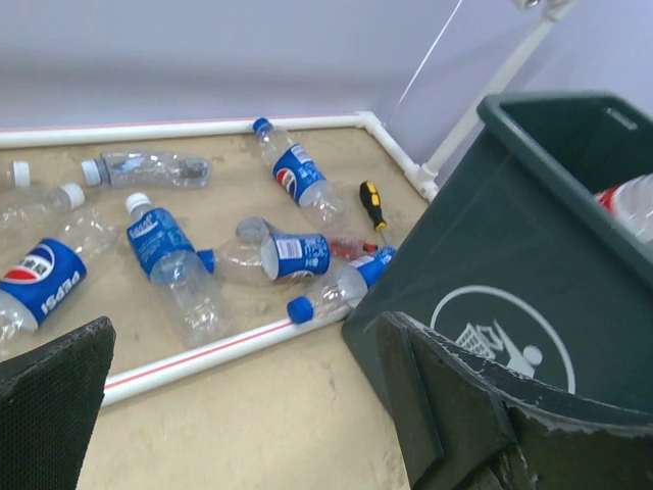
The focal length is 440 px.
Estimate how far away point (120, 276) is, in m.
0.53
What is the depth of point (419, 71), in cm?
91.9
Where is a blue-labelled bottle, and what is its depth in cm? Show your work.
Location: (318, 199)
Endpoints: (284, 187), (313, 163)
Apparent size = √((313 − 284)² + (187 − 163)²) = 38 px
Actual size ≈ 6.0 cm
Distance from the camera = focal length × actual size / apparent size = 440 × 6.0 / 38 = 69.5 cm
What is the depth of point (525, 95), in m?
0.37
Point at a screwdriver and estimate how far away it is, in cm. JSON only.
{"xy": [369, 198], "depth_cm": 75.9}
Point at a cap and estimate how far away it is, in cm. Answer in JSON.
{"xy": [300, 310], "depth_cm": 51.0}
